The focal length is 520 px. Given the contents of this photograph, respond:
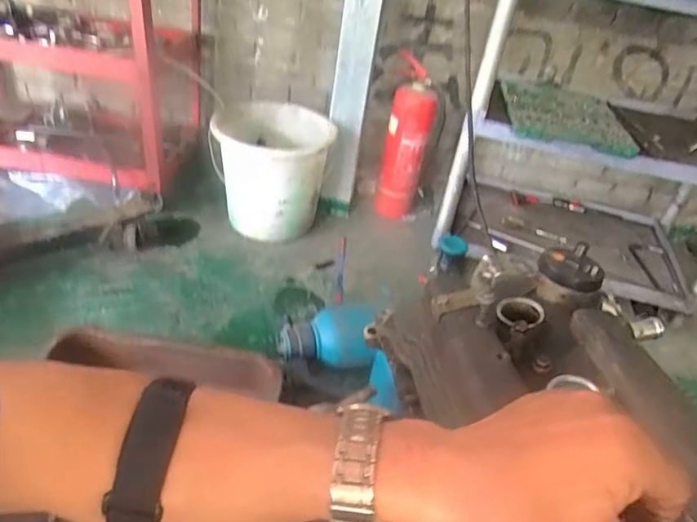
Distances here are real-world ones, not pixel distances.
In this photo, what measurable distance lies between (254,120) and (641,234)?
119.6cm

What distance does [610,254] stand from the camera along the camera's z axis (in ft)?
4.505

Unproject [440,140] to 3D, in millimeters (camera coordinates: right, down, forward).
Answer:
(286, -375, 1614)

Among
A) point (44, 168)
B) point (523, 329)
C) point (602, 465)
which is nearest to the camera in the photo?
point (602, 465)

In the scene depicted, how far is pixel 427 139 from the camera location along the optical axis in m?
1.567

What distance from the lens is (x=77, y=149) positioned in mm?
1419

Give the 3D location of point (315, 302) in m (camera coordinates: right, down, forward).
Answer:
(-0.083, 0.104, 1.301)

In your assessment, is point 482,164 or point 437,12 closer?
point 437,12

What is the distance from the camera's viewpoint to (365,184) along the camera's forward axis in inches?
69.32

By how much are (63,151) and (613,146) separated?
4.523ft

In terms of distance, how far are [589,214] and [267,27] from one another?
3.587 feet

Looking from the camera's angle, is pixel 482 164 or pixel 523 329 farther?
pixel 482 164

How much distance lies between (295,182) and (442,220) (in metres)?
0.391

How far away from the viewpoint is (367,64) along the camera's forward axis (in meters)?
1.308

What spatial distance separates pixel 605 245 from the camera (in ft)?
4.595

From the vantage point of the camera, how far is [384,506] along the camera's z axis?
22.3 cm

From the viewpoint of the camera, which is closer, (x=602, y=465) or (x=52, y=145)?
(x=602, y=465)

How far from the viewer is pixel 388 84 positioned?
155.9 centimetres

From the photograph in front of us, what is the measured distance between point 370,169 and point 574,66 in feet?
2.308

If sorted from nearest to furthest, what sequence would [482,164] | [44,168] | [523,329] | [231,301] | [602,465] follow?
[602,465] < [523,329] < [231,301] < [44,168] < [482,164]

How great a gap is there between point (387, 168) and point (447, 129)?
0.217 metres

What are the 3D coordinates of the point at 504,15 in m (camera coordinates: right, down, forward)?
(0.322, -0.507, 1.066)

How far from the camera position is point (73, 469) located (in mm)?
238
